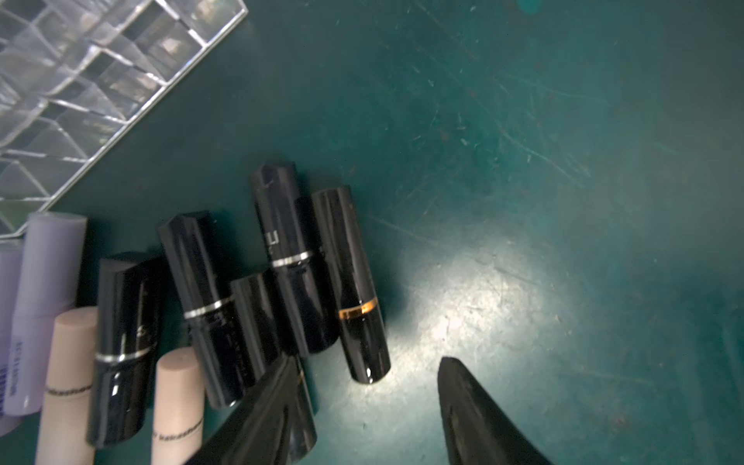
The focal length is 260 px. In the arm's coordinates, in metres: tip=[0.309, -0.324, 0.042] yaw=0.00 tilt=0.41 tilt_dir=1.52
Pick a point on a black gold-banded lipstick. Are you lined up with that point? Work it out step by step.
Black gold-banded lipstick: at (357, 305)
Going straight down, the gripper lands at: (367, 350)
Gap right in the picture: about -0.004 m
Gap up in the picture: about 0.018 m
Picture right, in the arm's axes = (cos(yaw), sin(yaw)) = (cos(0.00), sin(0.00)) = (1.000, 0.000)
Picture up, in the arm's axes = (-sin(yaw), cos(yaw)) = (0.000, 1.000)
Move = gap right * picture right + gap up * picture up = -0.004 * (1.000, 0.000) + 0.018 * (0.000, 1.000) = (-0.004, 0.018) m
Goal = tip + move = (0.309, -0.324) + (-0.004, 0.018) = (0.305, -0.306) m
Distance to move = sqrt((-0.004)^2 + 0.018^2) = 0.018 m
Lined up (within 0.02 m)? 0.018 < 0.02, so yes
